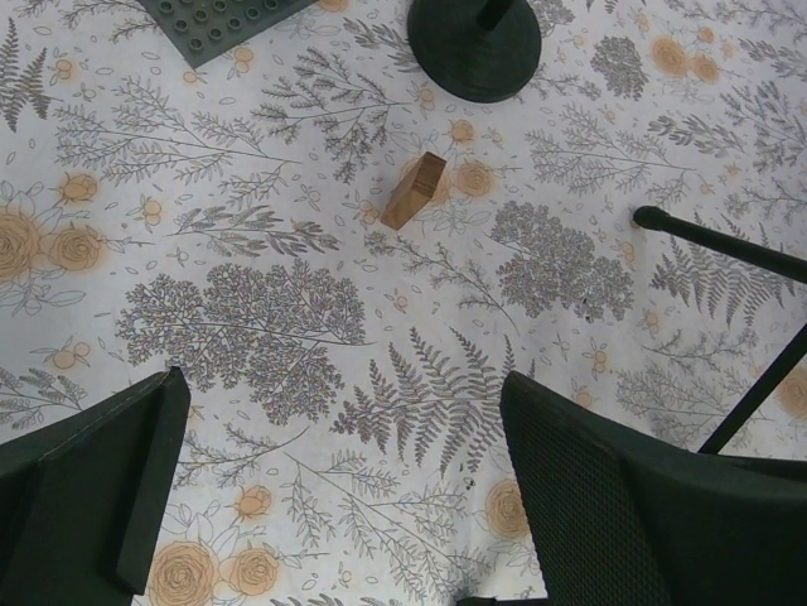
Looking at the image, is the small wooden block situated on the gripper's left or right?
right
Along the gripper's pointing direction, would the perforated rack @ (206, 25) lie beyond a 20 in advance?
no
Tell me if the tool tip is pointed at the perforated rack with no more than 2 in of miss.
no
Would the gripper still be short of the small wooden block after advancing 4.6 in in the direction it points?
yes
